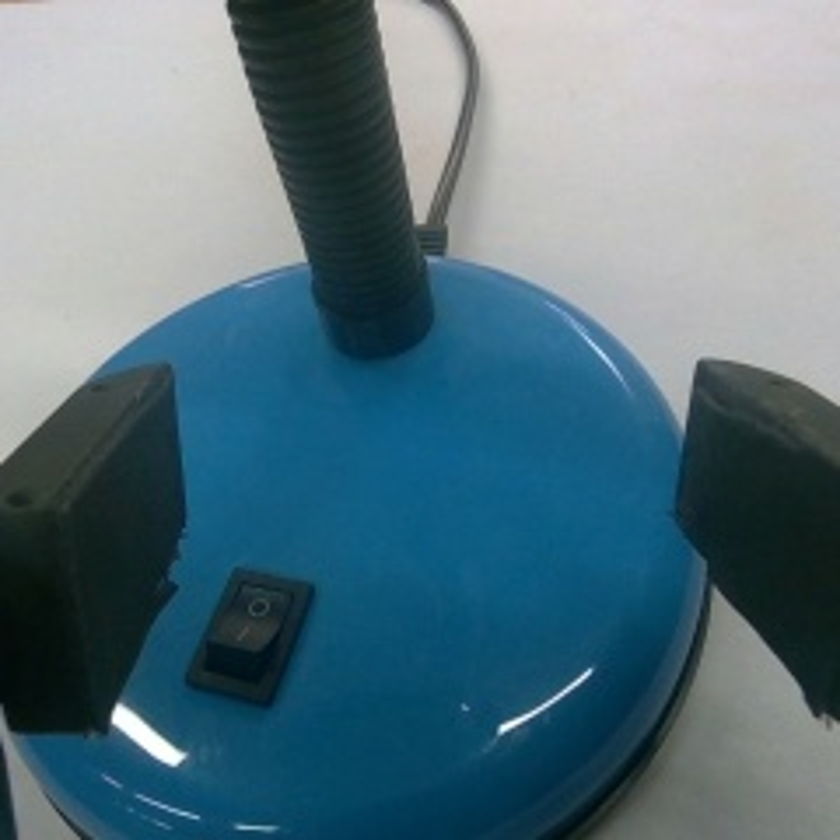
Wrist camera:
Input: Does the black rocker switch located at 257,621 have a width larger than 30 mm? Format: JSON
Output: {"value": false}
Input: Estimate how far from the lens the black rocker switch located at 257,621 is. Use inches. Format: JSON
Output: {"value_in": 4.8}
